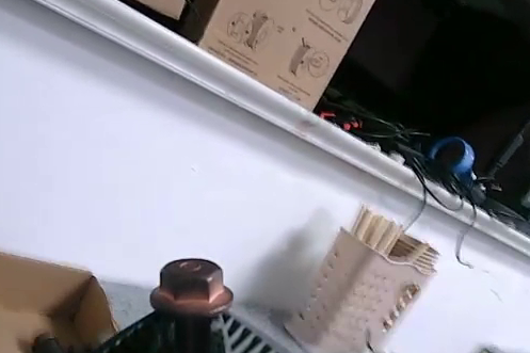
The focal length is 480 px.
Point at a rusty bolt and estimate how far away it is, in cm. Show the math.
Position in the image: (192, 290)
Opposite edges: (158, 287), (225, 287)
Span in the image = 225 - 158 = 67 px
Physical span ~ 1.7 cm
Distance from the camera = focal length * physical span / span in the image = 480 * 1.7 / 67 = 12.2 cm
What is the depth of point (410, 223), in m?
0.755
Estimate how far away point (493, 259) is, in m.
0.920
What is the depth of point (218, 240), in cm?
62.0
